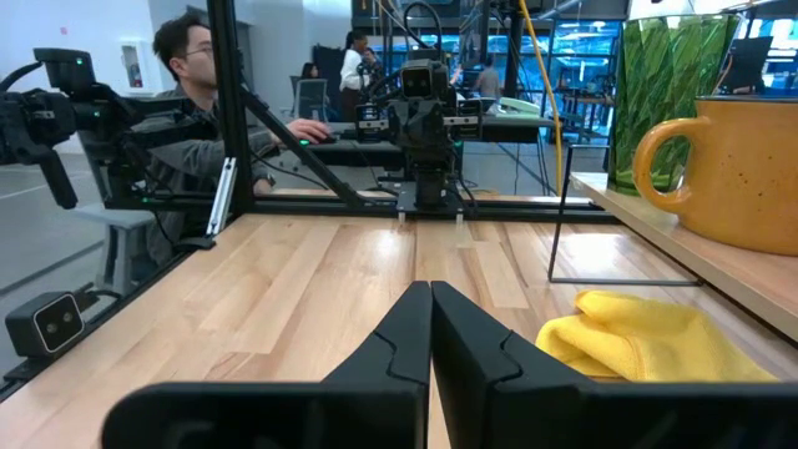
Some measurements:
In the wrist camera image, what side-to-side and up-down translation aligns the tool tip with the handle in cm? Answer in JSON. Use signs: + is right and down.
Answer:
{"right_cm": 19.0, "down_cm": -2.4}
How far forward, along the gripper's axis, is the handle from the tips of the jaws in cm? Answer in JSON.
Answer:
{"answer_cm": 19.2}
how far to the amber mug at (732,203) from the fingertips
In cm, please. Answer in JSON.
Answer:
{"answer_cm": 26.8}
